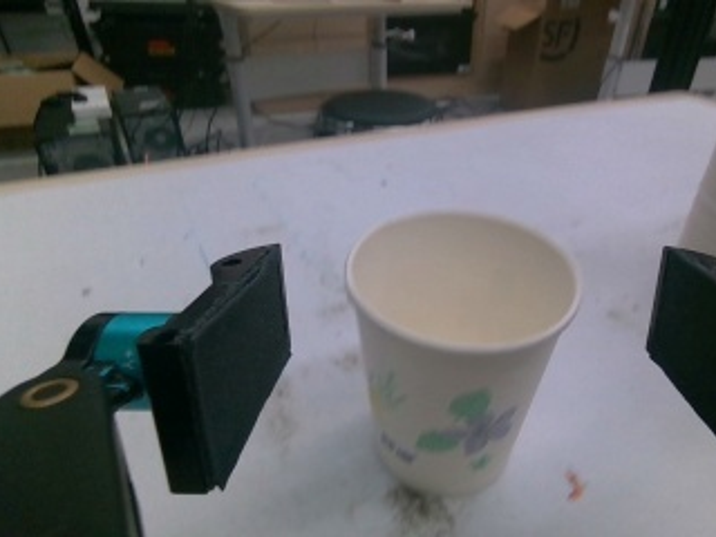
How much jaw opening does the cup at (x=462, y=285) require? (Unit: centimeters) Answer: 5.9 cm
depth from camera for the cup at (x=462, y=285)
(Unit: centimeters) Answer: 18.5 cm
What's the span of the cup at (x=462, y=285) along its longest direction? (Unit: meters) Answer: 0.096 m
